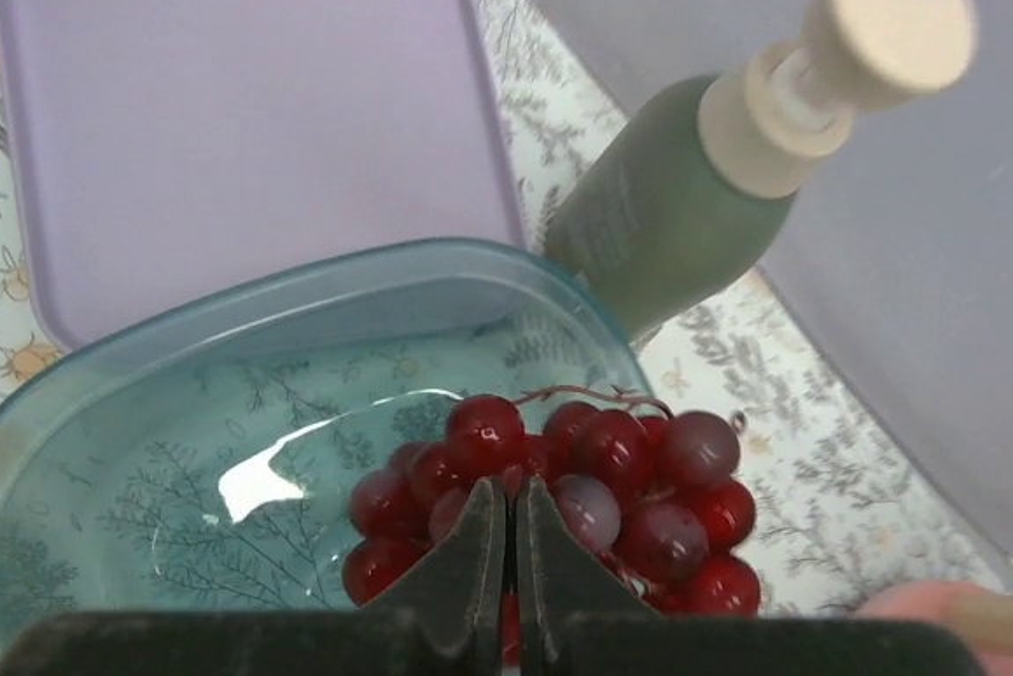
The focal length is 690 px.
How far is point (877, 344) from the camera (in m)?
0.403
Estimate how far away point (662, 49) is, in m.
0.373
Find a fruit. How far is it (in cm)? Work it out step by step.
Location: (723, 508)
Endpoints: (707, 487), (742, 540)
Size in pixels = √((742 − 707)² + (540 − 487)²) = 64 px
True size ≈ 1.5 cm
Depth = focal length × true size ÷ size in pixels = 690 × 1.5 ÷ 64 = 16.2 cm
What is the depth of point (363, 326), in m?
0.293
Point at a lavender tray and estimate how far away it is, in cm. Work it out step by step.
Location: (217, 135)
Endpoints: (14, 166), (492, 91)
Size in pixels = √((492 − 14)² + (166 − 91)²) = 484 px
True size ≈ 22.6 cm
Depth = focal length × true size ÷ size in pixels = 690 × 22.6 ÷ 484 = 32.2 cm
